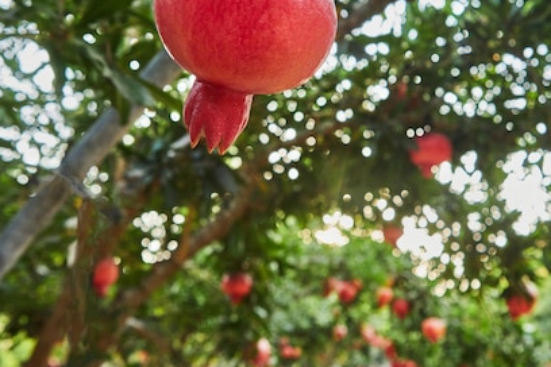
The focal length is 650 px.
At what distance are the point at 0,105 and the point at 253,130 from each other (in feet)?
2.41

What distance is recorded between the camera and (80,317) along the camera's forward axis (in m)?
1.12

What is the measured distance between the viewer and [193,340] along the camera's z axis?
14.1ft

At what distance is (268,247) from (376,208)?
68 centimetres

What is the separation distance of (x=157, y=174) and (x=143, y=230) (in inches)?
29.7

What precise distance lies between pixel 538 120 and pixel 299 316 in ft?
13.2

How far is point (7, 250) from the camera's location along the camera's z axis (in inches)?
52.7

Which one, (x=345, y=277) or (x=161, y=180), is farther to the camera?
(x=345, y=277)

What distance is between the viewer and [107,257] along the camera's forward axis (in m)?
2.41

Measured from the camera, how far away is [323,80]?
6.75 feet

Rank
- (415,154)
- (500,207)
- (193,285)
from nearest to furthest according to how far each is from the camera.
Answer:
(415,154)
(500,207)
(193,285)

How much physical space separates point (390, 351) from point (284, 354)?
767 millimetres

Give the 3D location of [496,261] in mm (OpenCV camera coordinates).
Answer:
(823, 290, 2404)

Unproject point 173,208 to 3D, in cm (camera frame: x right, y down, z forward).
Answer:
(-32, 8, 210)

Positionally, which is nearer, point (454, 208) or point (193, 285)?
point (454, 208)

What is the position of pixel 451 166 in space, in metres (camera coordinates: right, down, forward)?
(0.57, -0.05, 2.07)

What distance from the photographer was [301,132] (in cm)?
201

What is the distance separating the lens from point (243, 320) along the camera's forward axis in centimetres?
310

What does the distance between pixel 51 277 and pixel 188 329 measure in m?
0.87

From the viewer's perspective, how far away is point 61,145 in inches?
83.7

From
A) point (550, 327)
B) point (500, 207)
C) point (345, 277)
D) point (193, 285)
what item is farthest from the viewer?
point (550, 327)

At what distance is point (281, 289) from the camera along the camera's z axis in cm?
511
